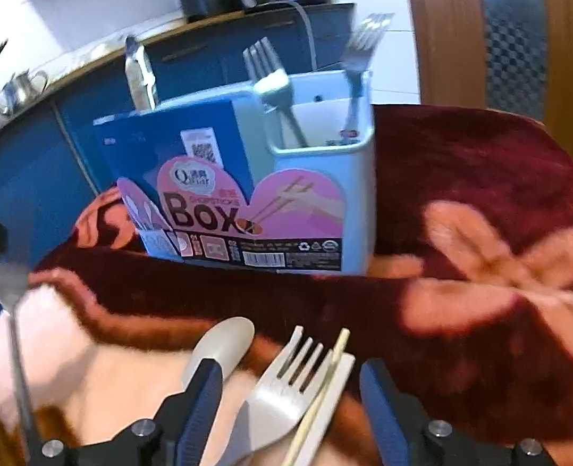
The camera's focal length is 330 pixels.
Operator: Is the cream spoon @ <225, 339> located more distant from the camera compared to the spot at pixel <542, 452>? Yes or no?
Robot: yes
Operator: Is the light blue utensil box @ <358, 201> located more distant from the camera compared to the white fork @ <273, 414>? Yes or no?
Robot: yes
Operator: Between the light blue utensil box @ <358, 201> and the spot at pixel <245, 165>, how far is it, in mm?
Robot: 63 mm
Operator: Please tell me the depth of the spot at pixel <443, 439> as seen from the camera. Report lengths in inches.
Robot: 2.5 in
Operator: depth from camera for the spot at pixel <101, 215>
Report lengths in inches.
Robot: 13.9 in
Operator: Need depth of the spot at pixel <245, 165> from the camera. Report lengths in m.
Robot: 0.160 m
